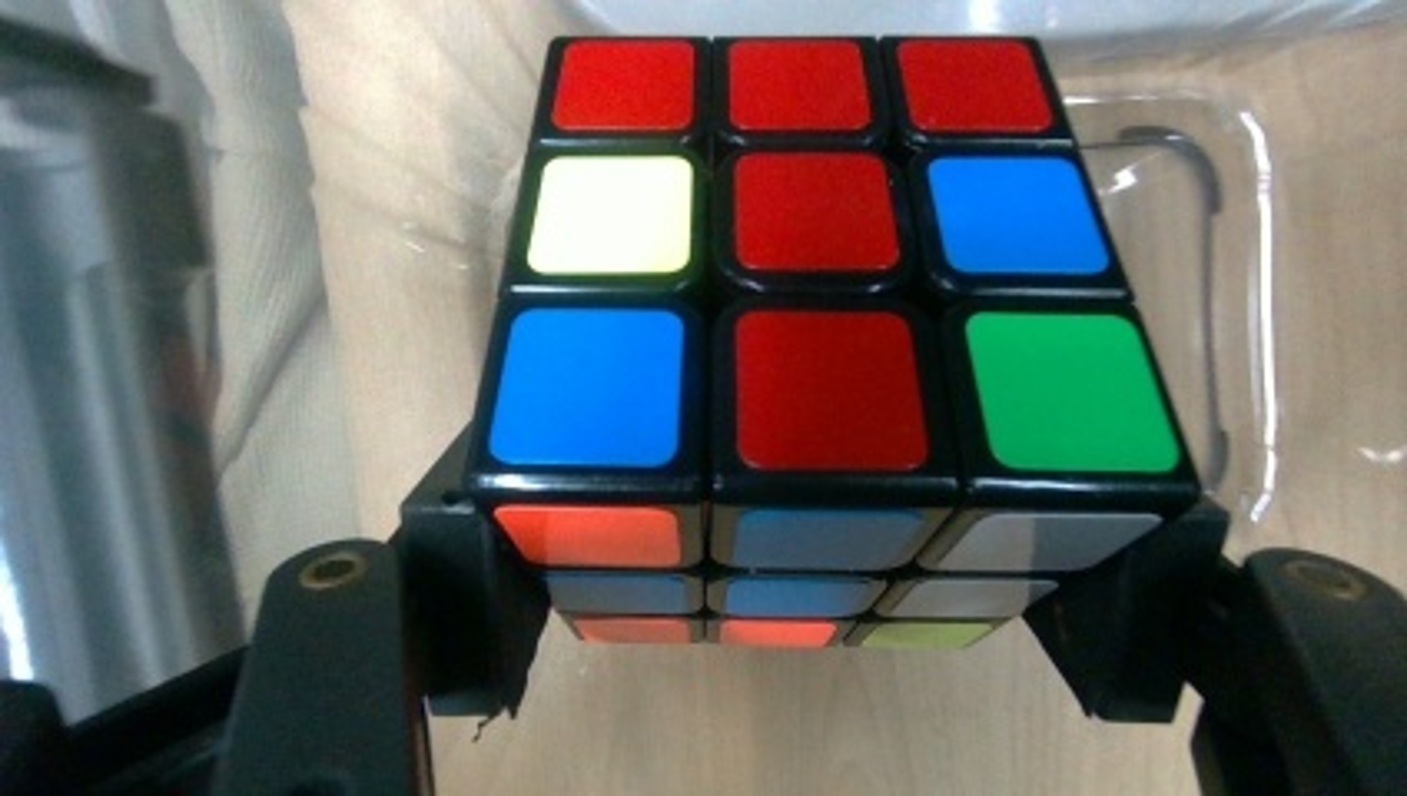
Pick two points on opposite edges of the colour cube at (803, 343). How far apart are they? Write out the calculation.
True size ~ 6.1 cm
Opposite edges: (492, 343), (1146, 343)
Apparent size = 1146 - 492 = 654 px
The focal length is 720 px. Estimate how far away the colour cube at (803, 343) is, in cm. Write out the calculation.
Depth = focal length * true size / apparent size = 720 * 6.1 / 654 = 6.7 cm
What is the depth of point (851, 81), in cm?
8.3
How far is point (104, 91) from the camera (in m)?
0.188
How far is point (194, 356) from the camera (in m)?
0.214
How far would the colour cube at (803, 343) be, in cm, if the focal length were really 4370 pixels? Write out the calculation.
Depth = focal length * true size / apparent size = 4370 * 6.1 / 654 = 40.8 cm
